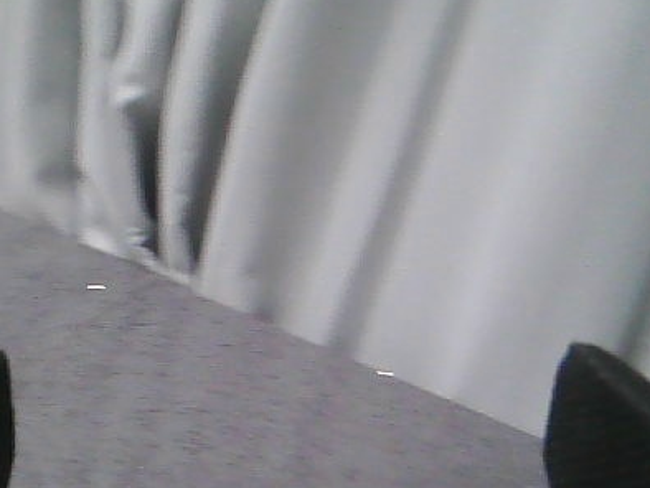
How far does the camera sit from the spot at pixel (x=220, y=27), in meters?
Approximately 0.503 meters.

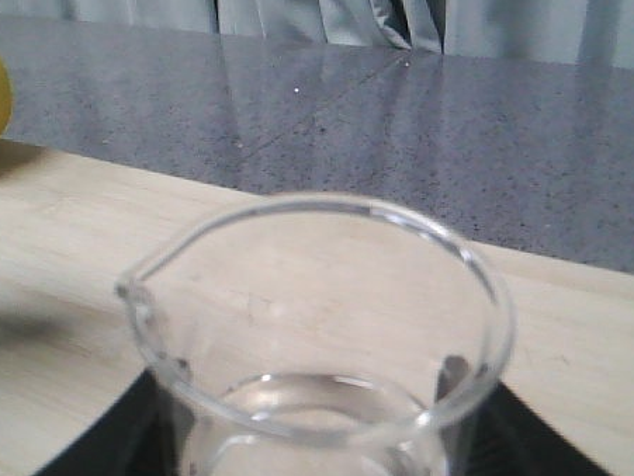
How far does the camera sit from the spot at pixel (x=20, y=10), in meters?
Approximately 0.770 meters.

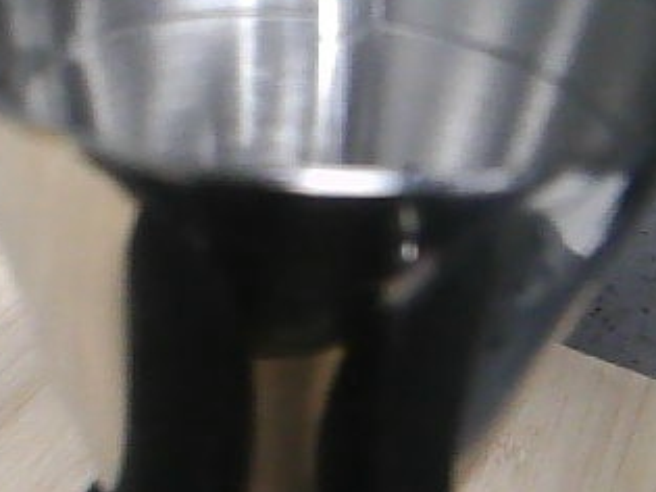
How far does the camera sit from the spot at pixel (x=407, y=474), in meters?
Approximately 0.070 meters.

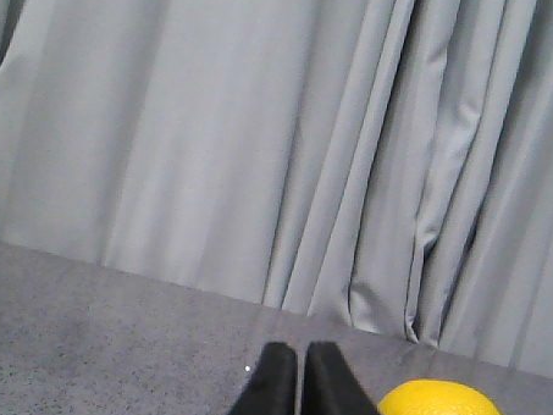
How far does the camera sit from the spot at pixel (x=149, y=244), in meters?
Approximately 0.725 meters.

